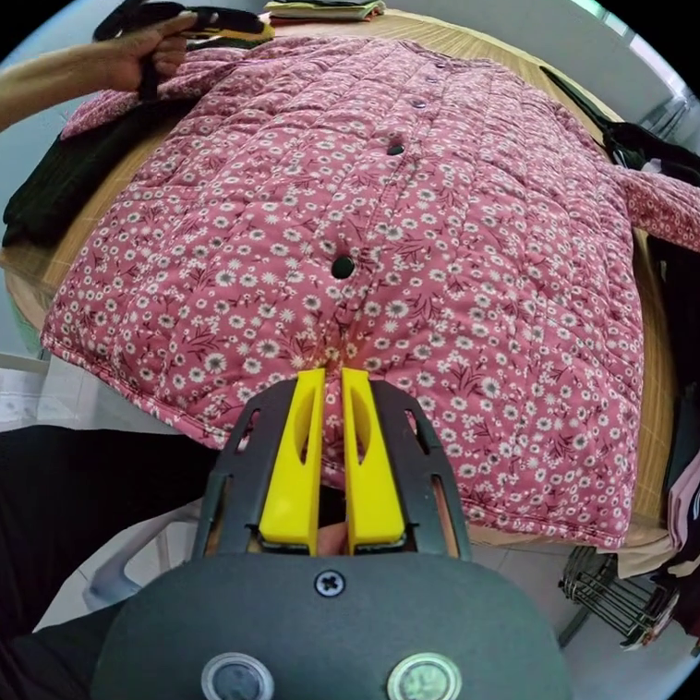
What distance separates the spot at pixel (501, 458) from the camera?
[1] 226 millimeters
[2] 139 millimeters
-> 2
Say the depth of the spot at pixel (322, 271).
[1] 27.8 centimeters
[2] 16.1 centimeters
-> 2
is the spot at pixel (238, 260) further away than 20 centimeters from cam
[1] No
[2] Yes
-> 1
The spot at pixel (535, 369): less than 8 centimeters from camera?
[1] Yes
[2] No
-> 2
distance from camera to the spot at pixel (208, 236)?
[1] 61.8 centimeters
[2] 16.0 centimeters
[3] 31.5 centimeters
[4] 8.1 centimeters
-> 2
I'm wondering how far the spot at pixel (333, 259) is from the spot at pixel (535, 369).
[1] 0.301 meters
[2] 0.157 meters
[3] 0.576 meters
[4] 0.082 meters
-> 2
